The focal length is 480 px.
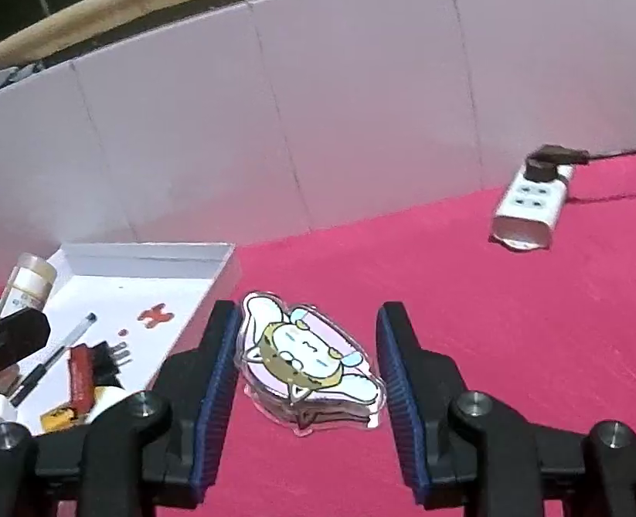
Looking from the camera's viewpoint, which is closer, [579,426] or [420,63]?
[579,426]

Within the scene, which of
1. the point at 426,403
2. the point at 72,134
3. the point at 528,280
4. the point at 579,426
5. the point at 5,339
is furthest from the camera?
the point at 72,134

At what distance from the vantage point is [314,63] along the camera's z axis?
16.70 inches

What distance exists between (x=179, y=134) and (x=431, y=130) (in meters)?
0.256

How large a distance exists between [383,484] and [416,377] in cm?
19.6

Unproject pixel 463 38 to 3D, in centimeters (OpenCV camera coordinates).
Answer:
(14.4, -21.0, 41.3)

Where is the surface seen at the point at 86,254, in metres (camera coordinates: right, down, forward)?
(-0.271, 0.002, 0.515)

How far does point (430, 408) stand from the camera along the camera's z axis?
0.080 meters

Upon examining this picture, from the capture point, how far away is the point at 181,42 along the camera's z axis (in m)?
0.409

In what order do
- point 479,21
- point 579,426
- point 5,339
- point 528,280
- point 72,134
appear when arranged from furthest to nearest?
point 72,134 → point 479,21 → point 528,280 → point 579,426 → point 5,339

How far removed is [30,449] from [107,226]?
488 mm

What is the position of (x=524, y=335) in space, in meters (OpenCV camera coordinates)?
(0.146, 0.058, 0.316)

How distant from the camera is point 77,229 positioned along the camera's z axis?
510mm

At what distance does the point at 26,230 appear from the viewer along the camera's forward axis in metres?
0.510

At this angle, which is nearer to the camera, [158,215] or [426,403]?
[426,403]

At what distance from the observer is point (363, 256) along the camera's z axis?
0.453 metres

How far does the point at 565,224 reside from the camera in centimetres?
40.1

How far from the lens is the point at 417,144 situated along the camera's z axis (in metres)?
0.468

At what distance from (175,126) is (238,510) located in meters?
0.358

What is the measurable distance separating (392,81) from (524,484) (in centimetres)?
42.9

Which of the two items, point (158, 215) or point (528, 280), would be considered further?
point (158, 215)

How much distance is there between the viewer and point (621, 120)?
0.457m

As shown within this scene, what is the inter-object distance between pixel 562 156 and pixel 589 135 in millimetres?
114
